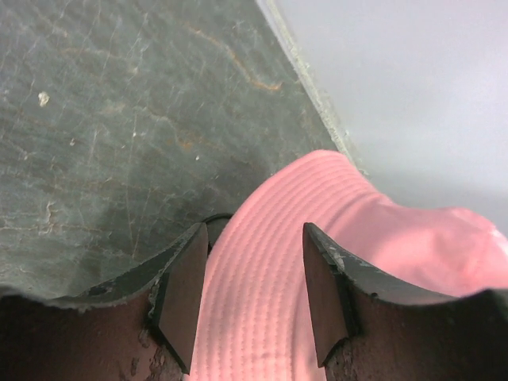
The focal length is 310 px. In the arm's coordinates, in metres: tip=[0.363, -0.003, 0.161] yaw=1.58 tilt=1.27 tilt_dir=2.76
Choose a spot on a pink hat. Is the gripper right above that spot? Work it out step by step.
Pink hat: pixel (255, 329)
Spot straight below the gripper: (101, 239)
Gap right in the image ≈ 0.034 m
Gap up in the image ≈ -0.055 m
Image right, in the arm's axes = (cos(yaw), sin(yaw)) = (cos(1.58), sin(1.58)) = (-0.009, 1.000)
Image up, in the arm's axes = (-sin(yaw), cos(yaw)) = (-1.000, -0.009)
Move = gap right · image right + gap up · image up = 0.034 · (-0.009, 1.000) + (-0.055) · (-1.000, -0.009) = (0.055, 0.034) m
New position = tip + move = (0.363, -0.003) + (0.055, 0.034) = (0.418, 0.031) m
Length of the move = √(0.055² + 0.034²) = 0.065 m
Lined up (within 0.02 m)? 0.065 ≥ 0.02, so no
